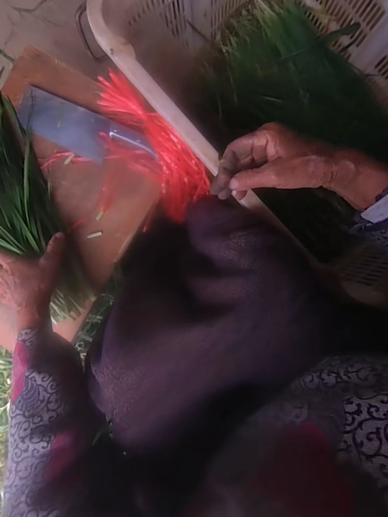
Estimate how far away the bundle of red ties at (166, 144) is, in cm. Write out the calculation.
Edge pixels: (109, 70), (192, 202)
Actual size ≈ 27.9 cm
Size in pixels = √((192 - 109)² + (202 - 70)²) = 156 px
Focal length ≈ 270 px
Depth = focal length · actual size / size in pixels = 270 · 27.9 / 156 = 48.3 cm
